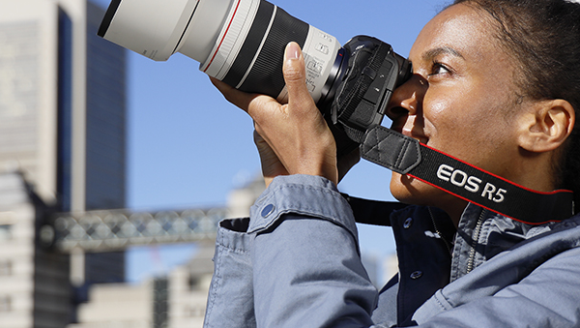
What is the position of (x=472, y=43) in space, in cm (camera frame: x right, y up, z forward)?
(28, 18, 143)

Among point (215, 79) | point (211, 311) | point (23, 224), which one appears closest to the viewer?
point (211, 311)

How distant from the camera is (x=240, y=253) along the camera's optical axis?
49.6 inches

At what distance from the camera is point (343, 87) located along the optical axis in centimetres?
146

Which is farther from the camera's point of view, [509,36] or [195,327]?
[195,327]

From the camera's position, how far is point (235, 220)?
4.23 feet

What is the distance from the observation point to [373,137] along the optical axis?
141cm

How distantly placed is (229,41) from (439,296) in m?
0.59

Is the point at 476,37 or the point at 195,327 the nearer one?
the point at 476,37

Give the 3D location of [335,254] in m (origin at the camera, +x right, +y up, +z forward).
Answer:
(0.05, -0.11, 1.09)

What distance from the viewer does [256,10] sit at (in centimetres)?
157

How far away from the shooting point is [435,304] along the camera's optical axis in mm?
1163

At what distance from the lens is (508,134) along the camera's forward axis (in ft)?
4.62

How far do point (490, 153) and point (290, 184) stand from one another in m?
0.37

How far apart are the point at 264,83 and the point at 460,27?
317 mm

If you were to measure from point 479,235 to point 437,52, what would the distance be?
0.99 feet

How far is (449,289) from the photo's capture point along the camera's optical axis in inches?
45.7

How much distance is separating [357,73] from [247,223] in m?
0.34

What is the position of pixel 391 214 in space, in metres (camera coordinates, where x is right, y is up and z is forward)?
(0.17, -0.08, 1.52)

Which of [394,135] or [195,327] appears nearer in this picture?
[394,135]

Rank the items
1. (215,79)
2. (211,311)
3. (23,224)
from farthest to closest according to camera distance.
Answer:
1. (23,224)
2. (215,79)
3. (211,311)

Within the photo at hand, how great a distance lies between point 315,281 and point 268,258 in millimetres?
82

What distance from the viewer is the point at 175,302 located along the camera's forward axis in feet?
240
